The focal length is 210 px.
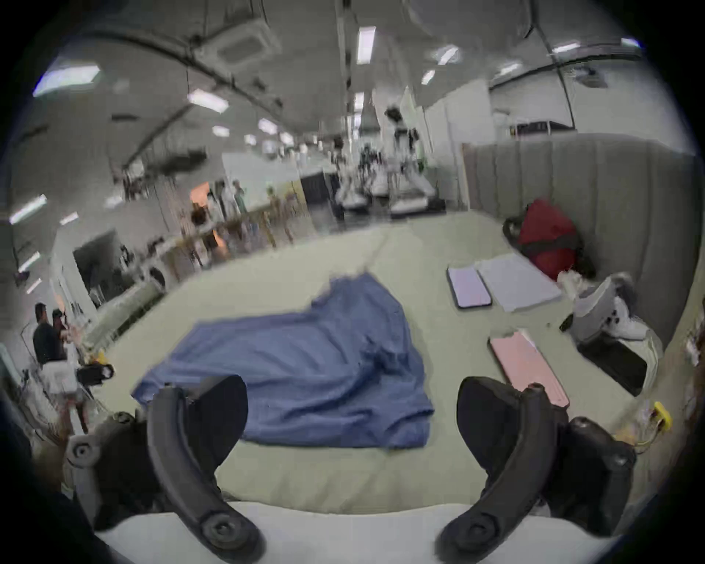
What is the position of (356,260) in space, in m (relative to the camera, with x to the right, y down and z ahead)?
(0.014, -0.078, 0.733)

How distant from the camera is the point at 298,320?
464mm

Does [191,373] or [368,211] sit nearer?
[191,373]

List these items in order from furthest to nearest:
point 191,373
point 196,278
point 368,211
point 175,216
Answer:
point 175,216, point 368,211, point 196,278, point 191,373

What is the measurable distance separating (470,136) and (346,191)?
2376mm

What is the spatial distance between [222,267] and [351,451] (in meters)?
1.42

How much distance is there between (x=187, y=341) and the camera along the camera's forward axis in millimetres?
485

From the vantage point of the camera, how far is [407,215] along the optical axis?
2.34 metres

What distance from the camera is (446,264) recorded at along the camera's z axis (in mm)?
541

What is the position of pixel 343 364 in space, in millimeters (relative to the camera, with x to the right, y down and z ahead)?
(-15, 137, 330)

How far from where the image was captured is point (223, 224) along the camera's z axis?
1.84 metres

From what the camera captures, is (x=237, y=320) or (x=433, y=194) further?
(x=433, y=194)

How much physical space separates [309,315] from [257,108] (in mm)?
8998

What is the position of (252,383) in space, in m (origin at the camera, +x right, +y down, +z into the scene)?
(-0.180, 0.182, 0.316)

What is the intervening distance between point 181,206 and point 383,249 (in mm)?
8639

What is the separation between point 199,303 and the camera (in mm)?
753

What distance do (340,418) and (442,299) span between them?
0.31 meters

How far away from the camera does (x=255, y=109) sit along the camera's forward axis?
547.9cm

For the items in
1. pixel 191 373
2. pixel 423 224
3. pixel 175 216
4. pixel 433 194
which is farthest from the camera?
pixel 175 216

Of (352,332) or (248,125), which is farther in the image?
(248,125)

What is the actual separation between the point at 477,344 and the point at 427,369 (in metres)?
0.10

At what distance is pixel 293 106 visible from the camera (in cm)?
628.4

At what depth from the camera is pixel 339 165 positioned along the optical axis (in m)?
3.42
